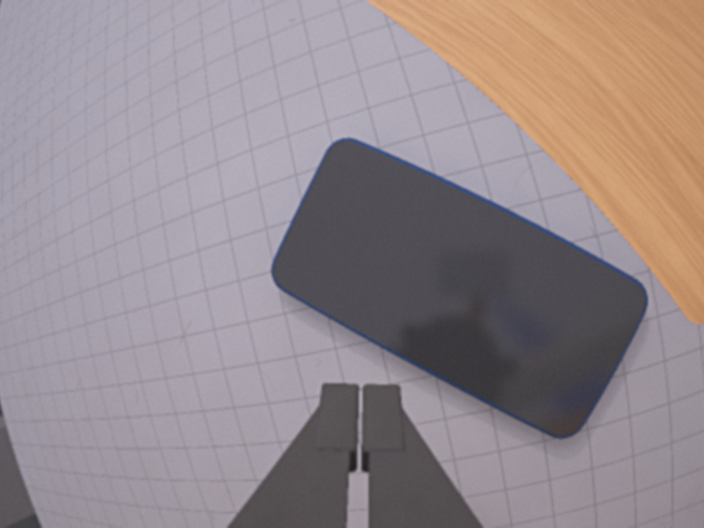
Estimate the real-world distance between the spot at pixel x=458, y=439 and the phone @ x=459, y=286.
about 0.07 m
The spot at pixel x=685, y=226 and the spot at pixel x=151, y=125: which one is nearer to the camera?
the spot at pixel x=685, y=226
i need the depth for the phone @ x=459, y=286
about 0.17 m
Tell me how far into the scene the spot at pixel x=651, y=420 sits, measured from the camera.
about 0.15 m
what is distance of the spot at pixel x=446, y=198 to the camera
about 0.17 m
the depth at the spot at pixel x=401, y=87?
about 0.19 m
